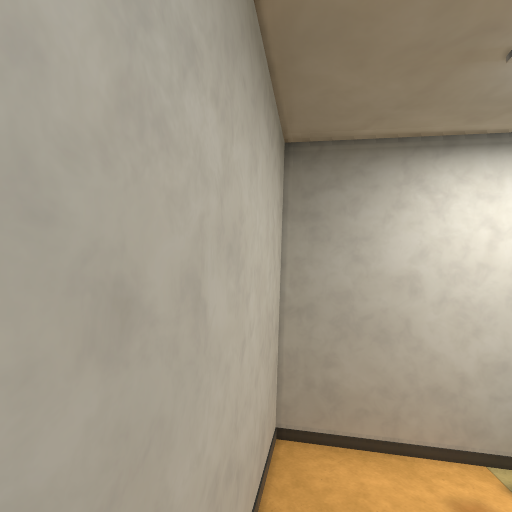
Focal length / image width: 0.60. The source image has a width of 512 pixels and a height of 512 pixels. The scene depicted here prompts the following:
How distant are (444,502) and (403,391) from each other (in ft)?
2.331

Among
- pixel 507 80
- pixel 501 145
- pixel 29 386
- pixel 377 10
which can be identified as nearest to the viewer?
pixel 29 386

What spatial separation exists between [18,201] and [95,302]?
0.170 m

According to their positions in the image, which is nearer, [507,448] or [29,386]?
[29,386]

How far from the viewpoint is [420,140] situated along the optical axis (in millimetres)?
2625

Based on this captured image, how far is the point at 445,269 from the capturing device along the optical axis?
250.2 centimetres

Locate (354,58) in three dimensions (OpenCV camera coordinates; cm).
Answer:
(54.9, -110.0, 175.7)

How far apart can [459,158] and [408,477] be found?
2.415m

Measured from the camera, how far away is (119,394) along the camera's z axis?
501mm

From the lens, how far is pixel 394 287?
2560 mm

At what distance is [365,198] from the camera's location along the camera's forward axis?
266.5cm

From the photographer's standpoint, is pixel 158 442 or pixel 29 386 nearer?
pixel 29 386

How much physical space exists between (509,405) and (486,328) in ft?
1.874

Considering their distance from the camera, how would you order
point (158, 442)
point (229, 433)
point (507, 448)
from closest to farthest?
point (158, 442), point (229, 433), point (507, 448)

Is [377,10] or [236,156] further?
[377,10]

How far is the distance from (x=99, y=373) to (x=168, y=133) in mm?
463

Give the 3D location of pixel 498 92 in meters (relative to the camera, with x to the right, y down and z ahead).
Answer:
(1.543, -1.041, 2.008)

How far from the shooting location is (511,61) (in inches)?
66.10

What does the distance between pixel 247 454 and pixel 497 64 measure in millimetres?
2463

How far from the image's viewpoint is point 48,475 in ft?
1.211

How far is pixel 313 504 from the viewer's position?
1.854 m

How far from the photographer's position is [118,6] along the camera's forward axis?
47.7cm

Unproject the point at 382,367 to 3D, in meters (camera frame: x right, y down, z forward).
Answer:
(1.012, 0.892, 2.524)
